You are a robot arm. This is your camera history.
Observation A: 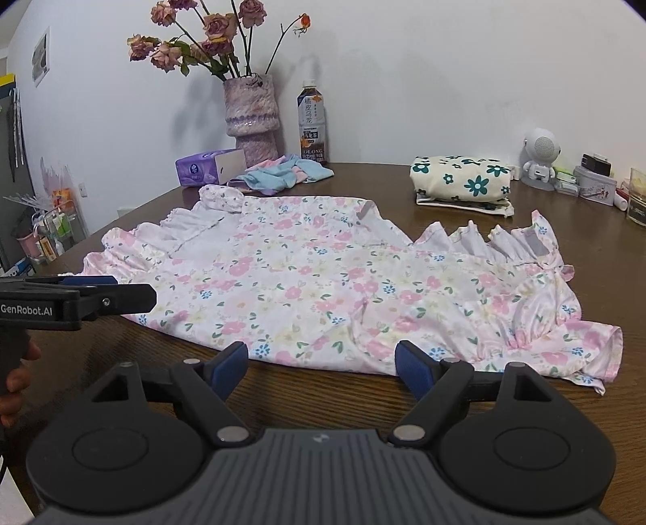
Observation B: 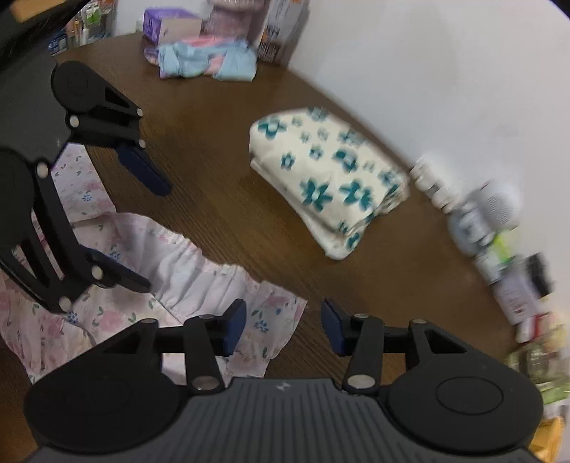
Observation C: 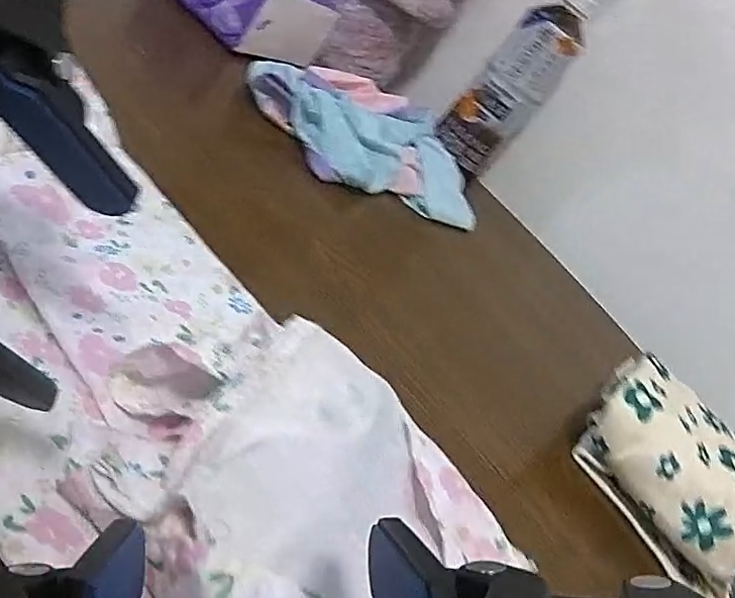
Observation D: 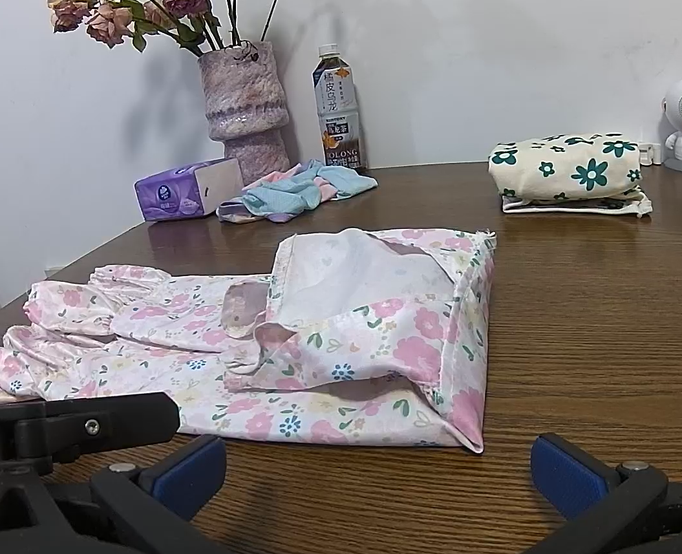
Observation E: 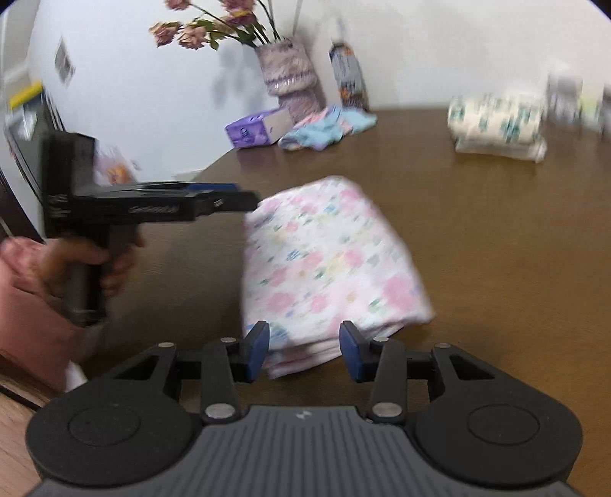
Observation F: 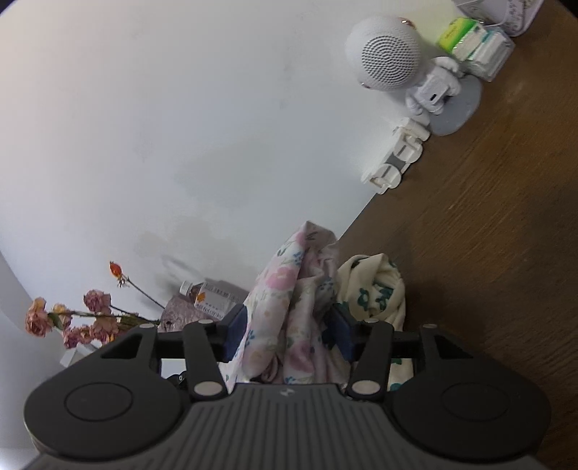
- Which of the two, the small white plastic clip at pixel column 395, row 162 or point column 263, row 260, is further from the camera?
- Point column 263, row 260.
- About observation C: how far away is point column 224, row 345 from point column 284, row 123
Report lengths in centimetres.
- 27.0 cm.
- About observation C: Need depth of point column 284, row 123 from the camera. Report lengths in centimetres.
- 52.9 cm.
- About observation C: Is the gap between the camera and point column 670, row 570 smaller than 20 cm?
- No.
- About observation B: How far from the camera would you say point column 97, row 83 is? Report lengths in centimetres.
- 11.0 cm.
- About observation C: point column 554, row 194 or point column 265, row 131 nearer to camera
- Point column 265, row 131.
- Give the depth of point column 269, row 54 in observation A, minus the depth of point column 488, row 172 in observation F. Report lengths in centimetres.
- 47.9 cm.
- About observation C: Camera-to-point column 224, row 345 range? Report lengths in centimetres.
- 30.0 cm.
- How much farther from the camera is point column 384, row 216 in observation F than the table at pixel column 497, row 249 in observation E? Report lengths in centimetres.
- 8.3 cm.
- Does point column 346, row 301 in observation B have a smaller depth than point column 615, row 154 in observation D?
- Yes.
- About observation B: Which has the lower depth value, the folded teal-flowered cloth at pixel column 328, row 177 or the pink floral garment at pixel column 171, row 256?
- The pink floral garment.
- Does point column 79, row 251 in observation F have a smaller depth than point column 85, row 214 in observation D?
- Yes.
